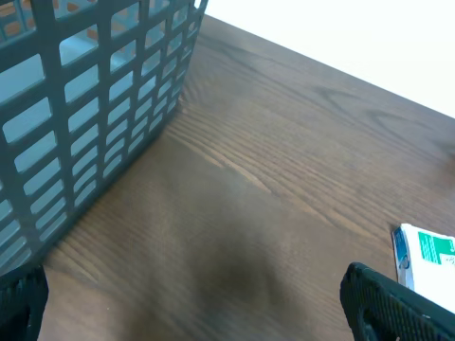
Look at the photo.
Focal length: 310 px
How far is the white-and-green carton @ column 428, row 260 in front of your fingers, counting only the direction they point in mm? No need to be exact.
159
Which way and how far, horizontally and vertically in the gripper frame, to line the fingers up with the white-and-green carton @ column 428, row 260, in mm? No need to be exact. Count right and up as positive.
232, -138
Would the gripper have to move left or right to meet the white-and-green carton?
right
